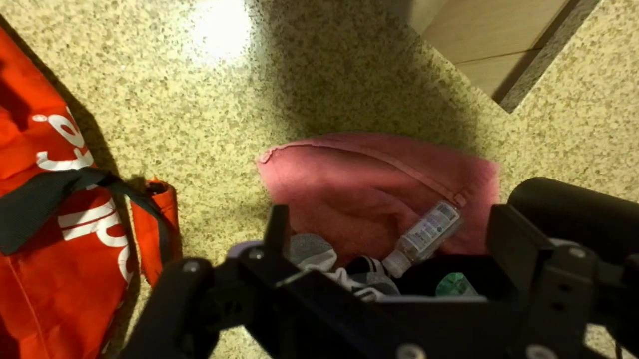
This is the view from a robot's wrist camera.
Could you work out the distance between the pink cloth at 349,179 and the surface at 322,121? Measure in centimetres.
6.8
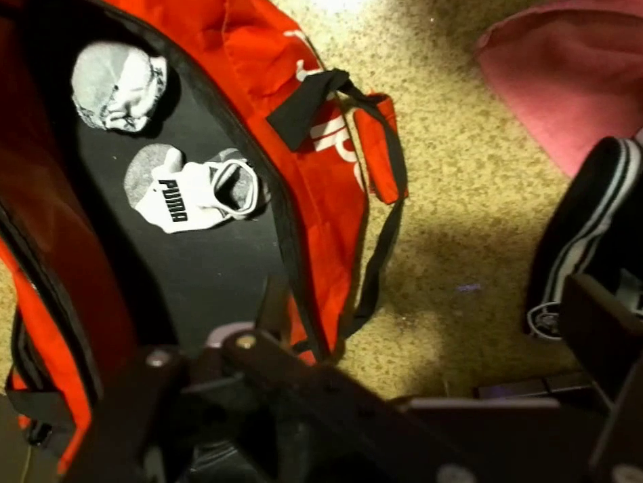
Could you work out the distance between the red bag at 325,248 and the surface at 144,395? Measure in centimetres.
35.6
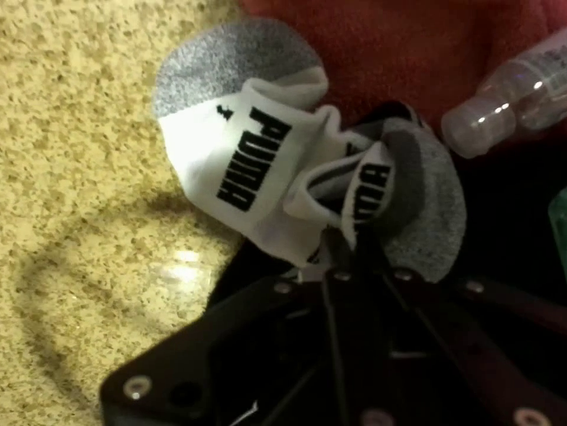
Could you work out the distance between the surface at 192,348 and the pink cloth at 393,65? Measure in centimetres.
17.0
